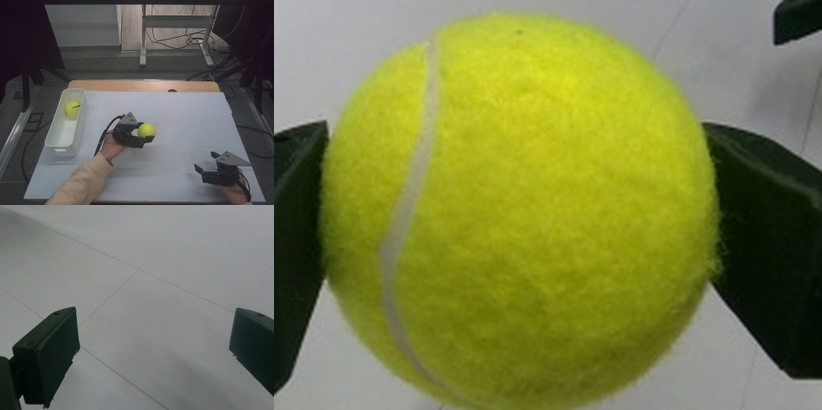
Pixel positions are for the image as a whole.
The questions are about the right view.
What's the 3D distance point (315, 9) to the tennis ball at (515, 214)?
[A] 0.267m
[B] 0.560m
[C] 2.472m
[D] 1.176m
[A] 0.267m
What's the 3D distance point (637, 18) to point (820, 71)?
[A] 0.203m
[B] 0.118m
[B] 0.118m
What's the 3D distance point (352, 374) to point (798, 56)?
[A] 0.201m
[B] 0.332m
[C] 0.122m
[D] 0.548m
[B] 0.332m
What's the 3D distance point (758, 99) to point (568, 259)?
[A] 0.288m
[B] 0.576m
[A] 0.288m
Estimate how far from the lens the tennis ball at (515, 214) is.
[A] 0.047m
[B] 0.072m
[B] 0.072m
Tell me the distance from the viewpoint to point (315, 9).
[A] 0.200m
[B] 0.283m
[B] 0.283m
